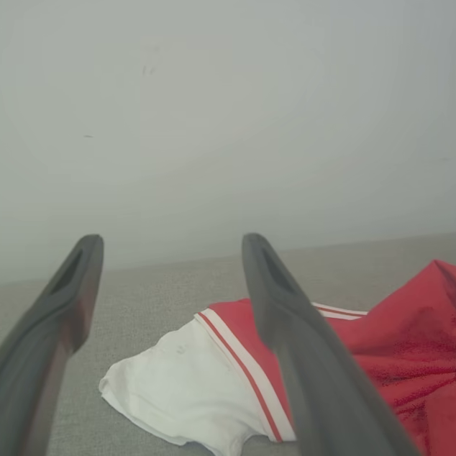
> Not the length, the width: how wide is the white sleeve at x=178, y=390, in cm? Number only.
8.2
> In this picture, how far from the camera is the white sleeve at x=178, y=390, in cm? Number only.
27.8
